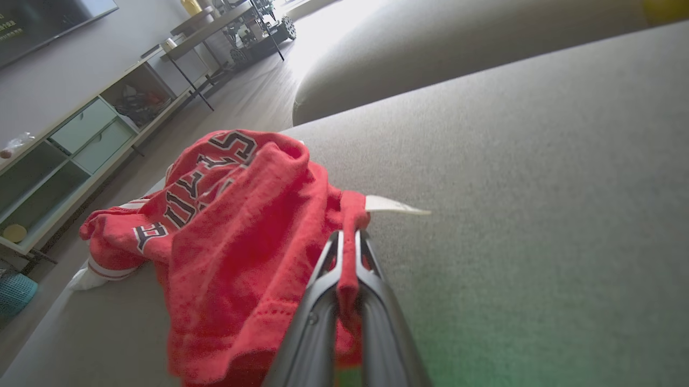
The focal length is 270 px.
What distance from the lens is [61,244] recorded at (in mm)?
1538

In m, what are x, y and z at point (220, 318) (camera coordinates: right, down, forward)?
(-0.049, 0.049, 0.104)

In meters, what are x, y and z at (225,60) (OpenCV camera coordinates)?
(-1.149, -1.274, 2.540)

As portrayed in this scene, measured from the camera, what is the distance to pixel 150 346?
0.641 ft

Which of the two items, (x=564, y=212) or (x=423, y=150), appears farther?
(x=423, y=150)

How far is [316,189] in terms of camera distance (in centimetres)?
14.8

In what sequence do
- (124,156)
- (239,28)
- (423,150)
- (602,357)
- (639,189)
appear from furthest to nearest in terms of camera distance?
(239,28) > (124,156) > (423,150) > (639,189) > (602,357)

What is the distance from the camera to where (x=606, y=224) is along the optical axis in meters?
0.123

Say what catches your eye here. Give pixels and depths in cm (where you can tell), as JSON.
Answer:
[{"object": "small white tag", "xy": [395, 205]}, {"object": "cushion", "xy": [538, 188], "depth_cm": 14.9}]

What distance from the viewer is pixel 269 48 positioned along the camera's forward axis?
2.349m

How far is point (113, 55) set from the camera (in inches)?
77.41

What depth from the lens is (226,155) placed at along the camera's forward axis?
0.253m

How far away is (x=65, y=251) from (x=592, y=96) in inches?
86.37

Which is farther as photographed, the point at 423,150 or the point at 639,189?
the point at 423,150

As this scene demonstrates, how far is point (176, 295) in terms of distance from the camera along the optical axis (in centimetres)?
11.1

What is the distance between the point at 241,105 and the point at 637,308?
196.6cm

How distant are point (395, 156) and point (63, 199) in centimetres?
217.7

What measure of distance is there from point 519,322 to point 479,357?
2.3 centimetres
